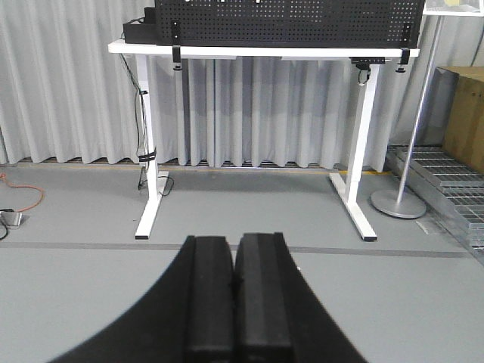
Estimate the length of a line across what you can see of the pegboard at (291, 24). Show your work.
True size: about 97.6 cm
Opposite edges: (156, 24), (419, 24)
Size in the image = 419 - 156 = 263 px
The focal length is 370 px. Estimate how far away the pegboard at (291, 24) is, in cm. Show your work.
Depth = focal length * true size / size in the image = 370 * 97.6 / 263 = 137.3 cm
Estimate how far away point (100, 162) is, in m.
2.392
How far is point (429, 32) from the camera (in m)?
2.178
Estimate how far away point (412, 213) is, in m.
1.900
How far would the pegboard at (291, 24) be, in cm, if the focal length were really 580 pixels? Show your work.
Depth = focal length * true size / size in the image = 580 * 97.6 / 263 = 215.2 cm
